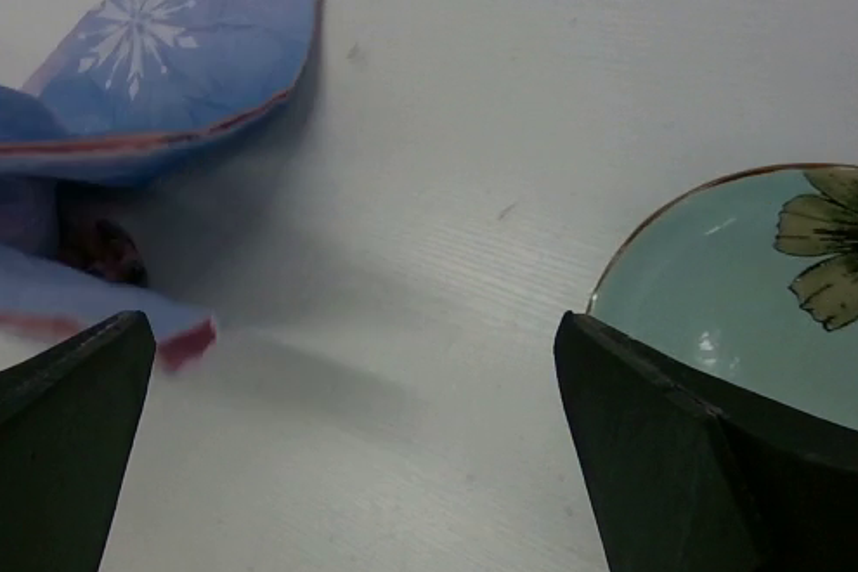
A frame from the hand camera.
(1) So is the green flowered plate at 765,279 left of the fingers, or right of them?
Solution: Right
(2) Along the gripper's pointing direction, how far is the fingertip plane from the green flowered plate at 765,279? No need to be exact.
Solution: 11cm
